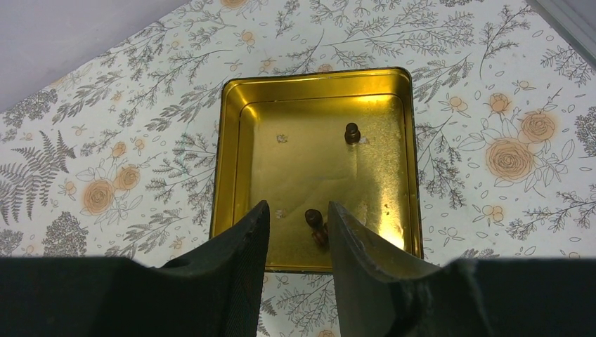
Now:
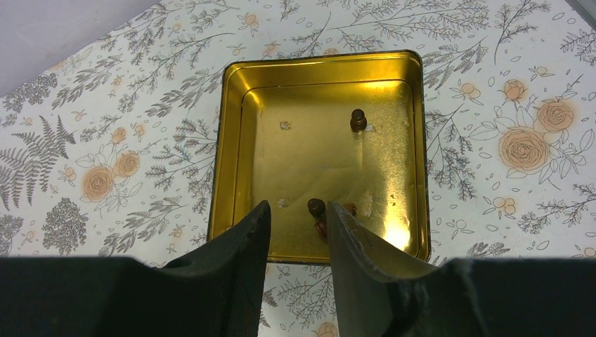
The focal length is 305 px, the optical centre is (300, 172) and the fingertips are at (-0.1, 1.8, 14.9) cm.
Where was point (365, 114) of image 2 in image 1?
[359, 127]
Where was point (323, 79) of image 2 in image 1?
[318, 94]
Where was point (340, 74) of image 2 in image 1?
[334, 89]
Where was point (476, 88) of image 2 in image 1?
[464, 101]
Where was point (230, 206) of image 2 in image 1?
[230, 217]
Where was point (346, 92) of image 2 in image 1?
[340, 106]
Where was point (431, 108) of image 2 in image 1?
[422, 121]
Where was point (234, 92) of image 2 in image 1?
[232, 107]
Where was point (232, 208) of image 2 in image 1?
[231, 219]
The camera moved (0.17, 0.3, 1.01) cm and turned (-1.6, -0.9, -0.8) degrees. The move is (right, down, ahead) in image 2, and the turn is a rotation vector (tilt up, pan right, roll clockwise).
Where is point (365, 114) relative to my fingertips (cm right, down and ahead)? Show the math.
Match in image 1: (359, 127)
Lens distortion: small
Corrected for the turn = (359, 127) rotated by (1.6, 0.9, 0.8) degrees = (365, 119)
Shift in y = 119 - 114 = 5 px, too small to triangulate
Depth ≈ 28.9 cm
Right of the camera = (x - centre x) × depth / focal length = (365 - 300) × 28.9 / 305 = 6.2 cm
Down from the camera = (y - centre y) × depth / focal length = (114 - 172) × 28.9 / 305 = -5.5 cm
Offset = (right, down, depth) - fingertips = (6.2, -5.5, 28.9) - (-0.1, 1.8, 14.9) = (6.3, -7.3, 14.0) cm
If I closed now, would that point be between the fingertips? no
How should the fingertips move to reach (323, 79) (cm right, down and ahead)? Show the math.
Match in image 1: (318, 94)
Lens distortion: small
Corrected for the turn = (318, 94) rotated by (1.6, 0.9, 0.8) degrees = (324, 85)
Shift in y = 85 - 79 = 6 px, too small to triangulate
Depth ≈ 29.1 cm
Right of the camera = (x - centre x) × depth / focal length = (323 - 300) × 29.1 / 305 = 2.2 cm
Down from the camera = (y - centre y) × depth / focal length = (79 - 172) × 29.1 / 305 = -8.9 cm
Offset = (right, down, depth) - fingertips = (2.2, -8.9, 29.1) - (-0.1, 1.8, 14.9) = (2.3, -10.7, 14.2) cm
If I closed now, would that point be between the fingertips? no
